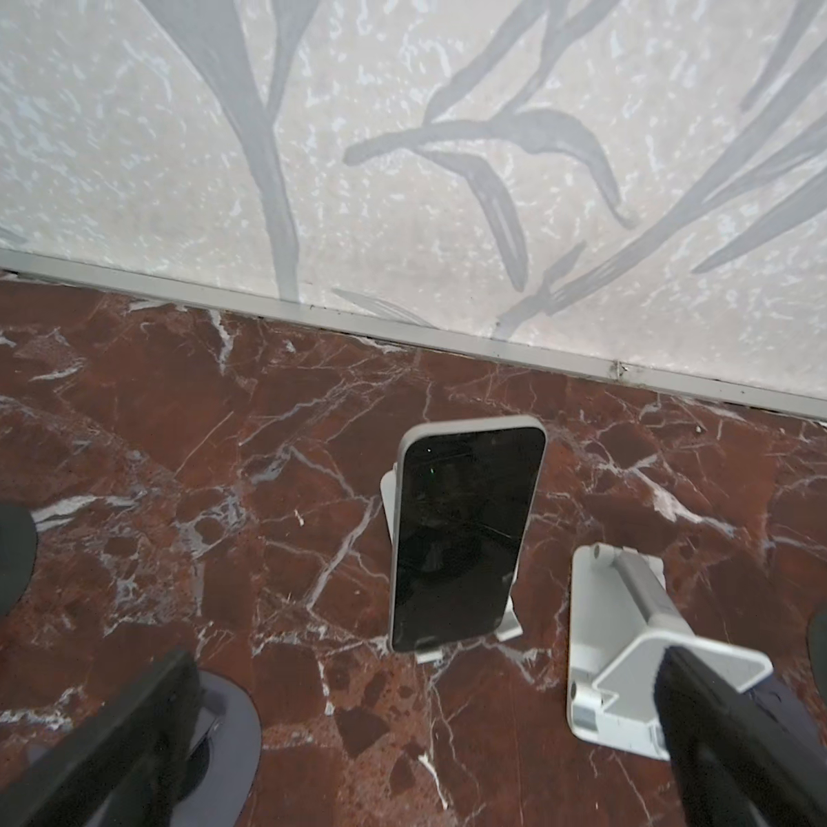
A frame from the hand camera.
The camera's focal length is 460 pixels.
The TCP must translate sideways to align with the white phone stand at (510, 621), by 0.055 m right.
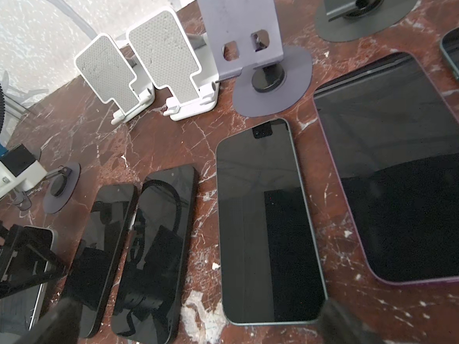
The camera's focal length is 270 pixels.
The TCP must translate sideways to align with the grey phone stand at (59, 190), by 0.204 m left.
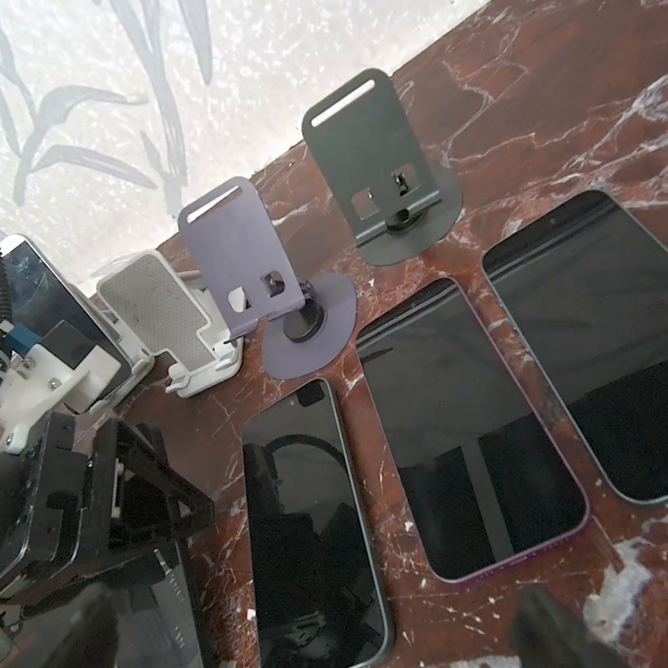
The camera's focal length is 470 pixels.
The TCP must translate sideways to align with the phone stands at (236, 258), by 0.041 m left.
